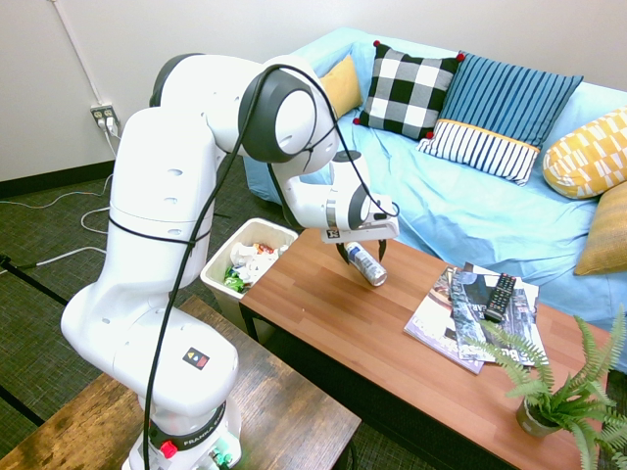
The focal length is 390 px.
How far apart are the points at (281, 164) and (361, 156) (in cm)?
41.5
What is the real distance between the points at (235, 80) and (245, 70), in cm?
2.1
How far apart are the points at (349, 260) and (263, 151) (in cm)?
67.3
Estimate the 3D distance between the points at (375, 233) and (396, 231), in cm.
5.1
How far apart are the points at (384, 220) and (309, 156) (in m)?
0.382
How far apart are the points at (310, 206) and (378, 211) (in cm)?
18.6
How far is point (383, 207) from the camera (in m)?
0.927
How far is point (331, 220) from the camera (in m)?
0.812
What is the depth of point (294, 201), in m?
0.805
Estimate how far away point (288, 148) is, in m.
0.442
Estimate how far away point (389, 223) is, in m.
0.950
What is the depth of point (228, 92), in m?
0.436
